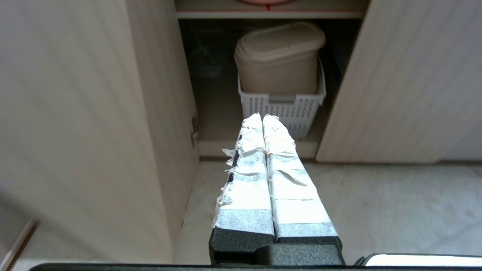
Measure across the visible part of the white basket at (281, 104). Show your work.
True size: about 25.1 cm
Endpoints: (242, 112), (325, 95)
Size in the image = sqrt((325 - 242)^2 + (112 - 95)^2) = 85 px
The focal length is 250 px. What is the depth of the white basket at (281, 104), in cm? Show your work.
Distance = focal length * true size / size in the image = 250 * 25.1 / 85 = 73.8 cm
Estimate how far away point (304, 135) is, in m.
0.852
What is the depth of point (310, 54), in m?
0.666
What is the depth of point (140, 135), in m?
0.441
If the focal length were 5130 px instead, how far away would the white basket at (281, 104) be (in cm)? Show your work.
Distance = focal length * true size / size in the image = 5130 * 25.1 / 85 = 1514.9 cm
